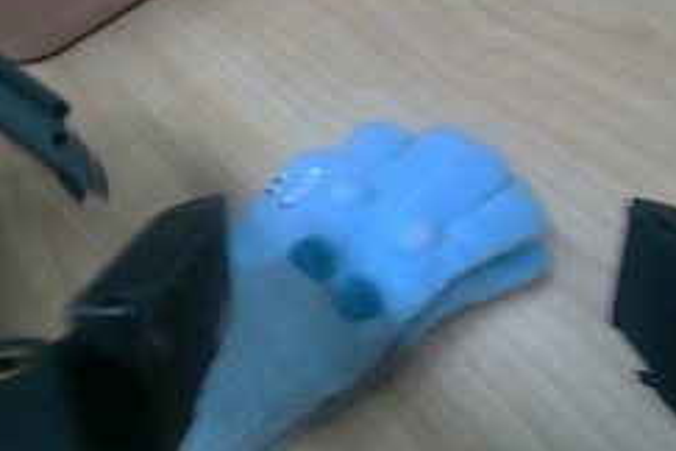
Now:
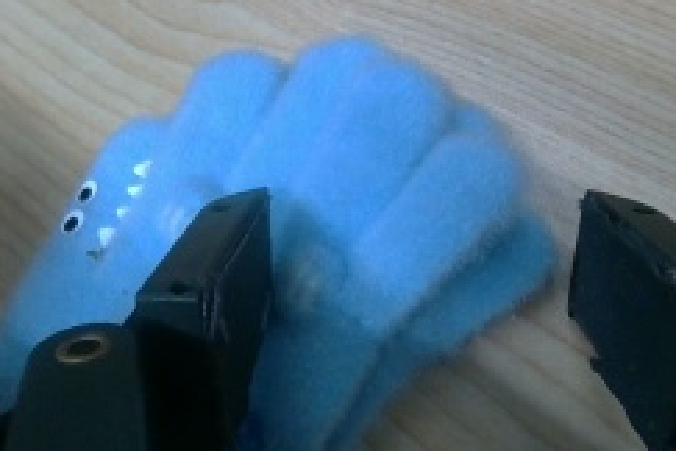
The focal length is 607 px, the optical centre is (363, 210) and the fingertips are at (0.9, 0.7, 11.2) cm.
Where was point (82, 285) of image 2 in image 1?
[270, 220]
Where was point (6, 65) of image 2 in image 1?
[224, 100]
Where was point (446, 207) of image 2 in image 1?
[501, 222]
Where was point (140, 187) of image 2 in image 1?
[312, 180]
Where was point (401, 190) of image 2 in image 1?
[475, 208]
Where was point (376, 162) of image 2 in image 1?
[457, 189]
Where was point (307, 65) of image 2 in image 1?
[424, 138]
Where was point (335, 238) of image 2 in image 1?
[434, 221]
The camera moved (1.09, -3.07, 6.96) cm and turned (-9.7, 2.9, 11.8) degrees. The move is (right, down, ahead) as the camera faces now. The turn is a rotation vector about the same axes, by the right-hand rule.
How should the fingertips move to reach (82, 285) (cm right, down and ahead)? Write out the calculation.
Same point in image 1: (270, 220)
Lens distortion: small
Corrected for the turn = (270, 220) rotated by (9.7, -2.9, -11.8) degrees = (231, 139)
Disparity in x = 231 − 82 = 149 px
Pixels from centre = 231 − 363 = -132 px
Depth = (focal length × move right − pixels from centre × move ahead) / disparity = (607 × 1.09 − (-132) × 6.96) / 149 = (661.63 − (-918.72)) / 149 = 1580.35 / 149 = 10.6 cm
Right of the camera = (x − centre x) × depth / focal length = (82 − 363) × 10.6 / 607 = -4.9 cm
Down from the camera = (y − centre y) × depth / focal length = (285 − 210) × 10.6 / 607 = 1.3 cm
Offset = (right, down, depth) − fingertips = (-4.9, 1.3, 10.6) − (0.9, 0.7, 11.2) = (-5.8, 0.6, -0.6) cm
Between the fingers? no
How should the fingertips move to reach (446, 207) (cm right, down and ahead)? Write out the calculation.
Same point in image 1: (501, 222)
Lens distortion: small
Corrected for the turn = (501, 222) rotated by (9.7, -2.9, -11.8) degrees = (460, 94)
Disparity in y = 94 − 207 = -113 px
Pixels from centre = 94 − 210 = -116 px
Depth = (focal length × move down − pixels from centre × move ahead) / disparity = (607 × (-3.07) − (-116) × 6.96) / (-113) = (-1863.49 − (-807.36)) / (-113) = -1056.13 / (-113) = 9.3 cm
Right of the camera = (x − centre x) × depth / focal length = (446 − 363) × 9.3 / 607 = 1.3 cm
Down from the camera = (y − centre y) × depth / focal length = (207 − 210) × 9.3 / 607 = 0.0 cm
Offset = (right, down, depth) − fingertips = (1.3, 0.0, 9.3) − (0.9, 0.7, 11.2) = (0.4, -0.7, -1.9) cm
Between the fingers? maybe
